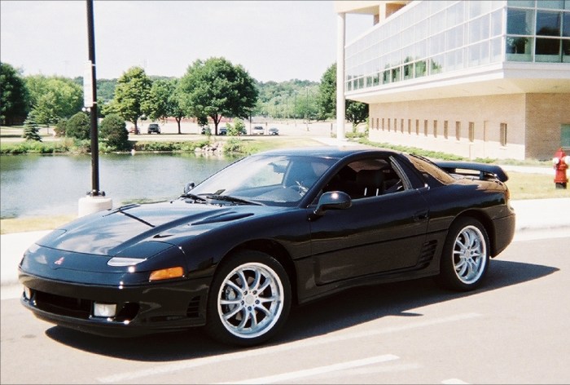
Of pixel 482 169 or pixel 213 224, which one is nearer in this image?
pixel 213 224

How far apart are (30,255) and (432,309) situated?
3.42 m

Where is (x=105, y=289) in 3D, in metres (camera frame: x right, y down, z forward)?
(-1.18, 0.64, 4.86)

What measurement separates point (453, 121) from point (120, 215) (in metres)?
40.1

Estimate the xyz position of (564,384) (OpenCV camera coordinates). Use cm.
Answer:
(177, 121, 467)

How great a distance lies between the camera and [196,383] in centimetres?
457

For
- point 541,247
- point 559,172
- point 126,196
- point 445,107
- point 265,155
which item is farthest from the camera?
point 445,107

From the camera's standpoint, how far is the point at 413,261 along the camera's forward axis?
666 centimetres

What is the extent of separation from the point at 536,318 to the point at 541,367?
1.36 metres

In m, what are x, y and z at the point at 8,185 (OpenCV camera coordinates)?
(-11.00, -0.28, 29.41)

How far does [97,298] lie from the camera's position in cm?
490

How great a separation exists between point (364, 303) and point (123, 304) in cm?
264

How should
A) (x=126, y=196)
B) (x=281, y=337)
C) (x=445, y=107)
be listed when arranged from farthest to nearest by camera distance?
(x=445, y=107)
(x=126, y=196)
(x=281, y=337)

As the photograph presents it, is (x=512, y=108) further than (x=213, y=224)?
Yes

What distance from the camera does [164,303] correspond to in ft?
16.2

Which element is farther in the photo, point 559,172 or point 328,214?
point 559,172

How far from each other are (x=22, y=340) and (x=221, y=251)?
5.70ft

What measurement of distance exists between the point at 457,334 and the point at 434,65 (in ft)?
122

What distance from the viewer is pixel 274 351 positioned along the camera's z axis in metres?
5.28

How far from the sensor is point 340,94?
71.4m

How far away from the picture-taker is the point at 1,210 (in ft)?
78.4

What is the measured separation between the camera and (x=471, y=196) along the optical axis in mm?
7340

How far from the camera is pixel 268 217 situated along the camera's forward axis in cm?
565
